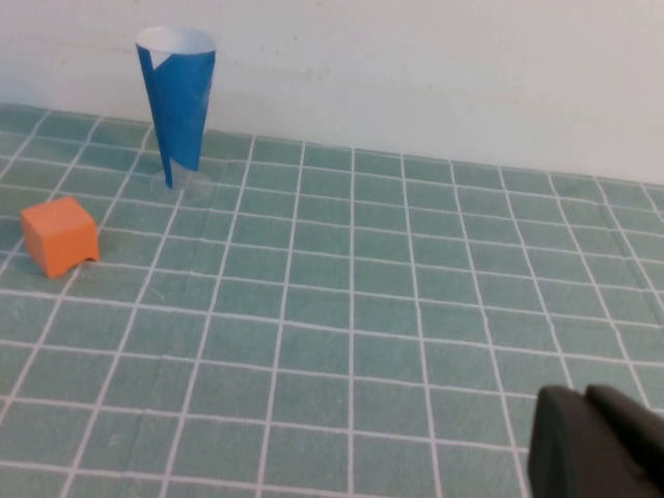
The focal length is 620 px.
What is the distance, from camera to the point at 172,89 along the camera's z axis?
17.18 inches

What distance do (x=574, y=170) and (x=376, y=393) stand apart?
355 mm

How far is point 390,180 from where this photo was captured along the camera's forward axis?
561 millimetres

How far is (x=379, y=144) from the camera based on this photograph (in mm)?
593

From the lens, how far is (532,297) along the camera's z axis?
1.535 ft

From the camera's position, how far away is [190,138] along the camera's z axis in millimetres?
472

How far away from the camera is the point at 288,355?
15.45 inches

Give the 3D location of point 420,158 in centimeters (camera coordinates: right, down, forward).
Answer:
(9.2, -9.5, 59.7)

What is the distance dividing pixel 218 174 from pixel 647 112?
0.39 m

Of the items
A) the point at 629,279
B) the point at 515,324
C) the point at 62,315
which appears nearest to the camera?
the point at 62,315

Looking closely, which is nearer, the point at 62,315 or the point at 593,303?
the point at 62,315

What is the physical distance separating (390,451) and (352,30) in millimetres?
346

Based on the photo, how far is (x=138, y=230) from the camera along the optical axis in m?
0.46

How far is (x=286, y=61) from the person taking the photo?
543 millimetres

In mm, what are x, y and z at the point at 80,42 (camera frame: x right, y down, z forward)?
(-207, -183, 536)

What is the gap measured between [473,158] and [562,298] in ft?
0.61

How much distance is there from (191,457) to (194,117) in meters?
0.24

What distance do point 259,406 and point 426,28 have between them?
0.34m

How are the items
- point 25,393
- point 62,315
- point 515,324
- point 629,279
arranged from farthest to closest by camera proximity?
1. point 629,279
2. point 515,324
3. point 62,315
4. point 25,393

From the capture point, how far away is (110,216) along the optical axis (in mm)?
470

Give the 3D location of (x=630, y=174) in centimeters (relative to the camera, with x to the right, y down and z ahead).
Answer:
(29.8, -8.1, 61.5)

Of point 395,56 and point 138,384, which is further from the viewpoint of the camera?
point 395,56
